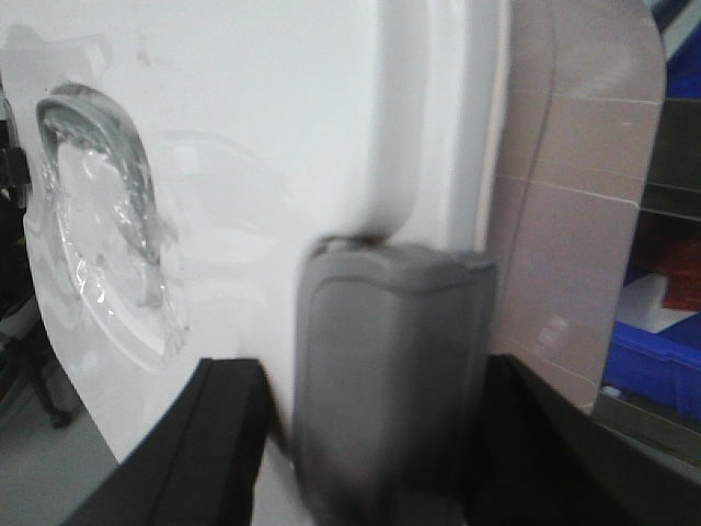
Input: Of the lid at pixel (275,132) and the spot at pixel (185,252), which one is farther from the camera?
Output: spot at pixel (185,252)
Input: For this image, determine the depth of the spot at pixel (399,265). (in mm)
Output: 77
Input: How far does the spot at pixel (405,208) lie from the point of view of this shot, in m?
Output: 0.088
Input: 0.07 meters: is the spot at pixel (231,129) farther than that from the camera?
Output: yes
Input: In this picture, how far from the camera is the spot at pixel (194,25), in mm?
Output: 118
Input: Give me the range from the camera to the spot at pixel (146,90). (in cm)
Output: 14.5
